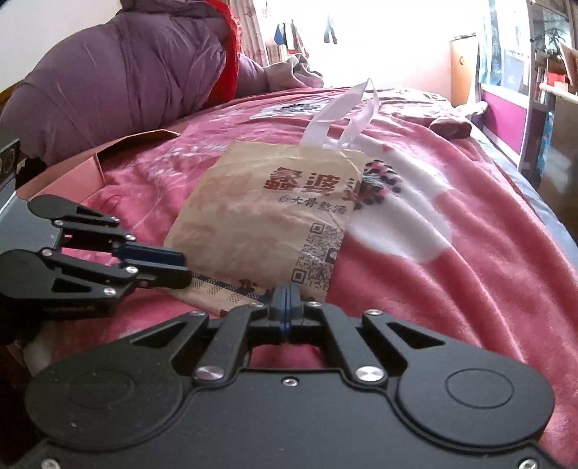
How much distance separates the camera from the purple quilt at x=119, y=79 in cm?
roughly 54.7 cm
Is the separation between the pink cardboard box at x=72, y=177 and the camera under 70 cm? Reply YES or NO.
YES
Determine whether the spot at pixel x=462, y=250 or the spot at pixel x=186, y=136 is closer to the camera.
the spot at pixel x=462, y=250
Tell me how far into the scene the spot at pixel x=125, y=158 sits, measured from the camera. (Unit: cm)
roughly 46.6 cm
When you look at this photo, can you tell me which of the two, the spot at pixel x=124, y=45 or the spot at pixel x=434, y=132, is positioned farther away from the camera that took it?
the spot at pixel x=124, y=45
What's the depth to the spot at pixel x=414, y=227 in cm?
roughly 18.7 cm
How far back from the lens is the spot at pixel x=288, y=362 in cm?
roughly 11.6 cm
